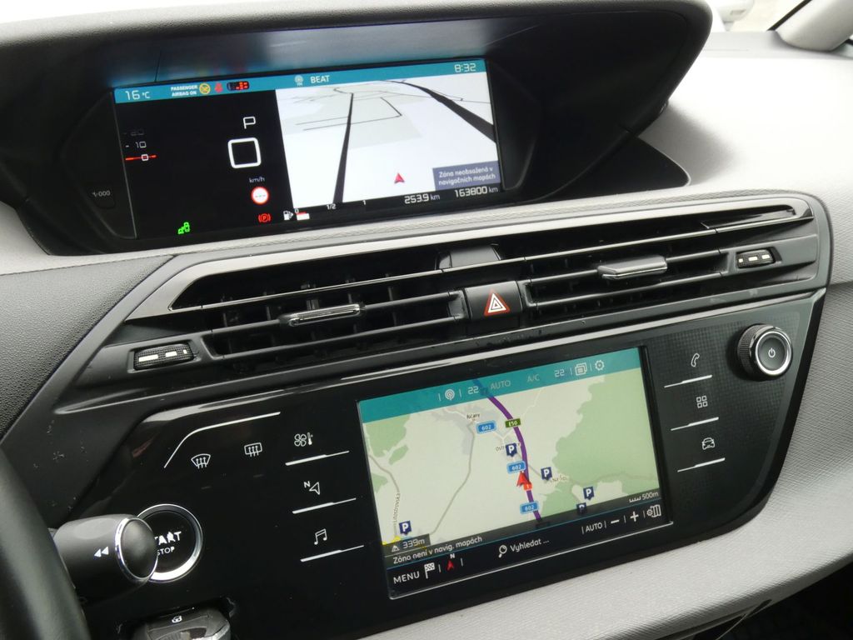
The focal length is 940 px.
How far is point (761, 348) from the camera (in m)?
0.50
